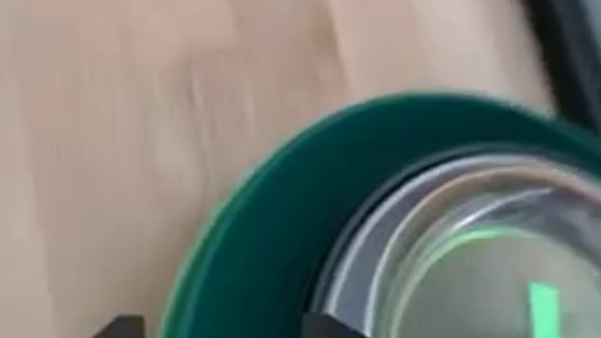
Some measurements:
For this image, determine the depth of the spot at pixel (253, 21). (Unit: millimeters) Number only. 315
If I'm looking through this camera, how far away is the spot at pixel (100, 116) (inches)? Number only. 10.5
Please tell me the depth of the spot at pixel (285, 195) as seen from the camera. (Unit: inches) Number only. 9.3
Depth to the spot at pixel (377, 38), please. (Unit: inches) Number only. 13.6
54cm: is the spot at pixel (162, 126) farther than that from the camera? No
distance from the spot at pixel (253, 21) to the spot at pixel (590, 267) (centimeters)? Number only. 15.6
